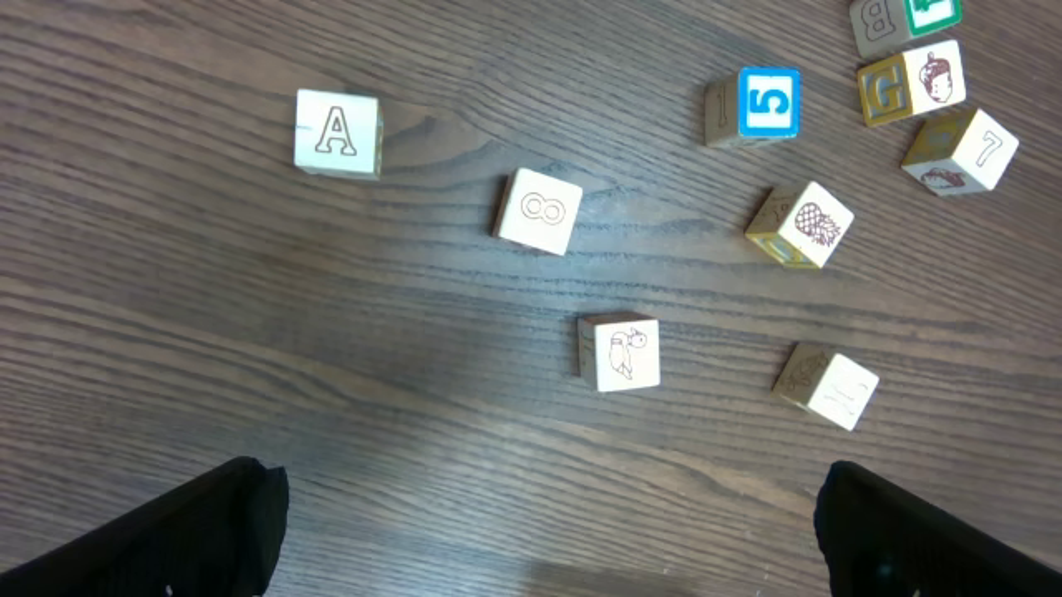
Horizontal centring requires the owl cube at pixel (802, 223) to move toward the left.
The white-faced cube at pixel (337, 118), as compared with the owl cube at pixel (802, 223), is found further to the left in the image.
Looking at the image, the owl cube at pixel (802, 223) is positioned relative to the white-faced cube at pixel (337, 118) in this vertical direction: down.
